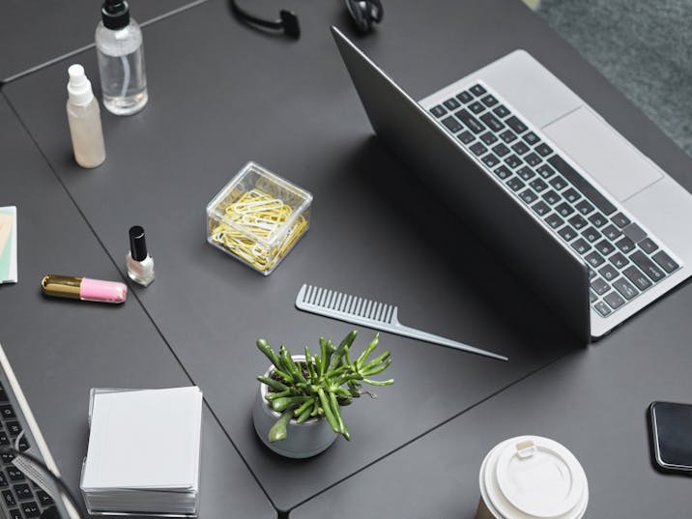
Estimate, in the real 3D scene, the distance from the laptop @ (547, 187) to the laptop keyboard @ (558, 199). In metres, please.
Just about 0.017 m.
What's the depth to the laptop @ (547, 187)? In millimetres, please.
Around 1153 mm.
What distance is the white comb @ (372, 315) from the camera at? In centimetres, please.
110.5 cm or so.
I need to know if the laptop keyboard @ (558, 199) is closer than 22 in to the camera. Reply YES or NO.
NO.
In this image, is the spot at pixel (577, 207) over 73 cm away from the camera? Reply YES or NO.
YES.
